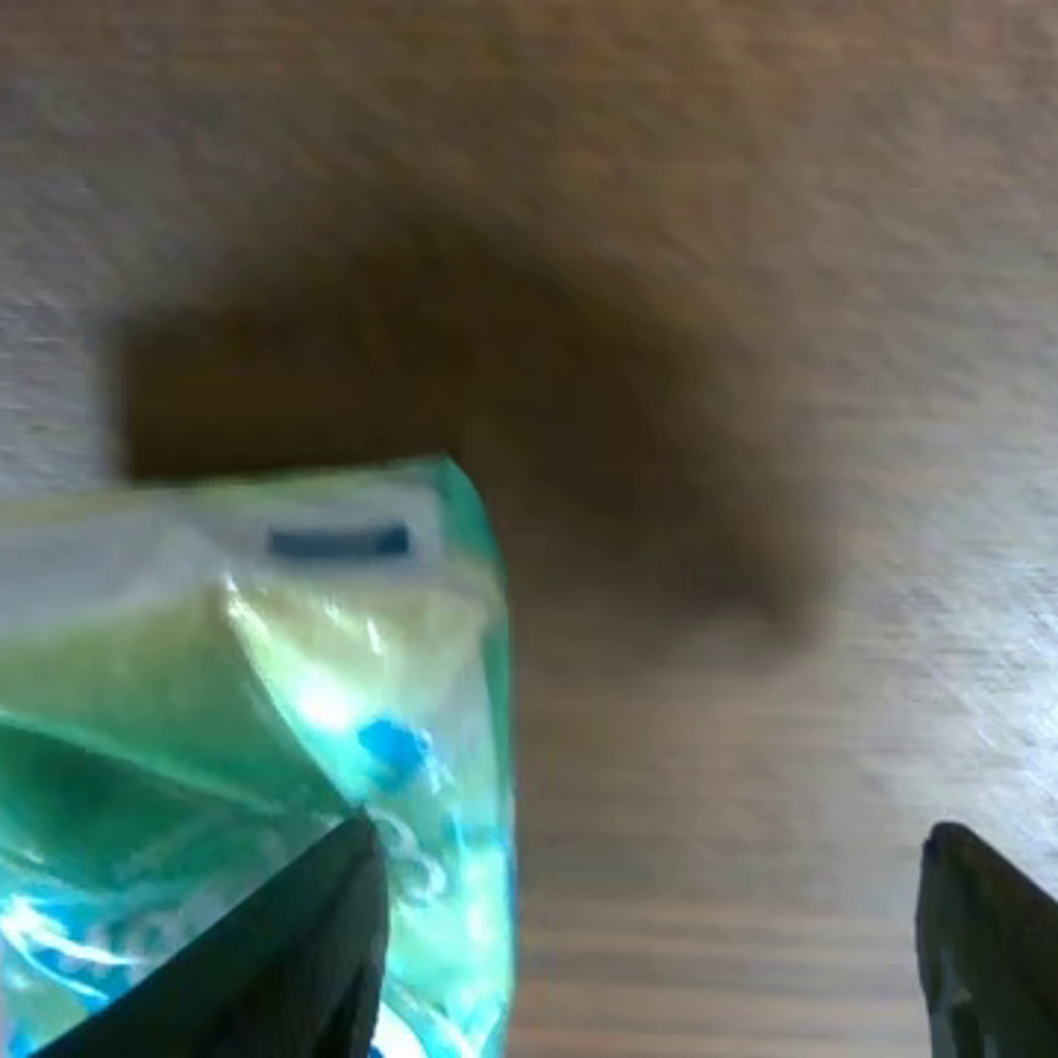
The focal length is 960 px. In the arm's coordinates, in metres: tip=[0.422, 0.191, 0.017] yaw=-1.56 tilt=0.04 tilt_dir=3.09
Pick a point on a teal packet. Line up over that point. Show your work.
Teal packet: at (163, 677)
Spot straight below the gripper: (641, 747)
Gap right in the image ≈ -0.043 m
Gap up in the image ≈ 0.023 m
Image right, in the arm's axes = (cos(yaw), sin(yaw)) = (cos(-1.56), sin(-1.56)) = (0.011, -1.000)
Image up, in the arm's axes = (-sin(yaw), cos(yaw)) = (1.000, 0.011)
Move = gap right × image right + gap up × image up = -0.043 × (0.011, -1.000) + 0.023 × (1.000, 0.011) = (0.023, 0.043) m
Goal = tip + move = (0.422, 0.191) + (0.023, 0.043) = (0.445, 0.234) m
Length of the move = √(0.023² + 0.043²) = 0.049 m
Already lined up (within 0.02 m)? 0.049 ≥ 0.02, so no
